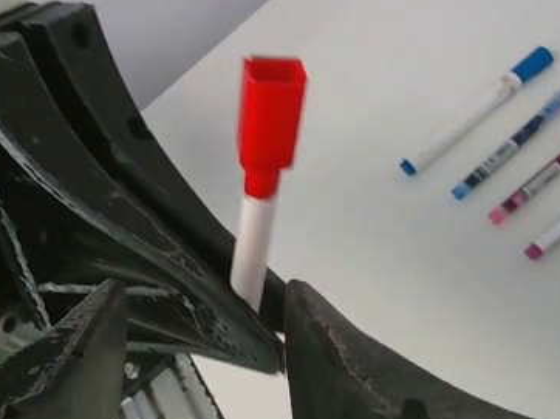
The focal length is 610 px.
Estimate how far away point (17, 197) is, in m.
0.176
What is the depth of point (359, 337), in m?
0.105
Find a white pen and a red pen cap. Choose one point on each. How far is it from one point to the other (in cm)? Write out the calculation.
White pen: at (536, 64), depth ≈ 46.9 cm
Red pen cap: at (274, 81), depth ≈ 12.7 cm
Gap across the image ≈ 25.7 cm
Depth gap = 46.9 − 12.7 = 34.2 cm
Straight-line distance = √(gap across the image² + depth gap²) = √(25.7² + 34.2²) = 42.8 cm
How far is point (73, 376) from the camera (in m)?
0.090
